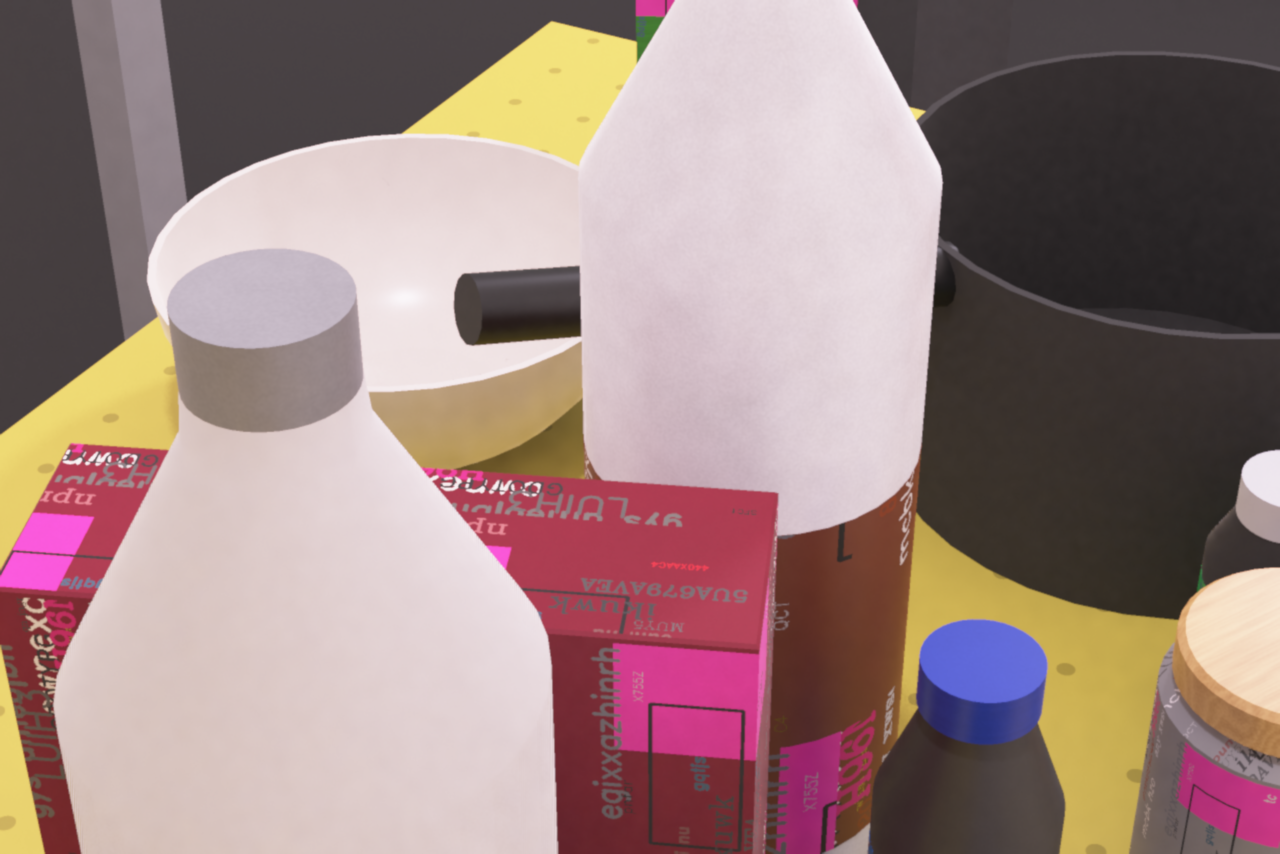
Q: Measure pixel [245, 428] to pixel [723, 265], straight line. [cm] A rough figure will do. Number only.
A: 19
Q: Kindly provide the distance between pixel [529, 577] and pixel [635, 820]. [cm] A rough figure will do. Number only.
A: 6
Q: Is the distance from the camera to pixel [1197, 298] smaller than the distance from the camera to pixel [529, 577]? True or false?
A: false
